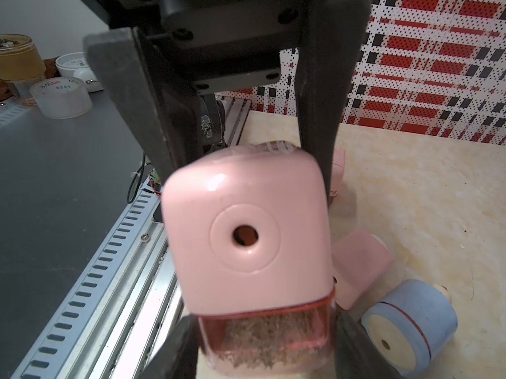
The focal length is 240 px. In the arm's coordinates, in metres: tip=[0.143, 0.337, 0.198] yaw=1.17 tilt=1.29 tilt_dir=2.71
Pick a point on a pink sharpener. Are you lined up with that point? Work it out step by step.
Pink sharpener: at (245, 203)
Where the gripper would land, going straight down: (264, 334)
Gap right in the picture ≈ -0.011 m
Gap up in the picture ≈ 0.018 m
Picture right, in the arm's axes = (cos(yaw), sin(yaw)) = (cos(1.17), sin(1.17)) = (0.390, 0.921)
Picture up, in the arm's axes = (-sin(yaw), cos(yaw)) = (-0.921, 0.390)
Move = gap right · picture right + gap up · picture up = -0.011 · (0.390, 0.921) + 0.018 · (-0.921, 0.390) = (-0.021, -0.003) m
Goal = tip + move = (0.143, 0.337) + (-0.021, -0.003) = (0.122, 0.334) m
Distance to move = √((-0.021)² + (-0.003)²) = 0.021 m
Lined up (within 0.02 m)? 0.021 ≥ 0.02, so no
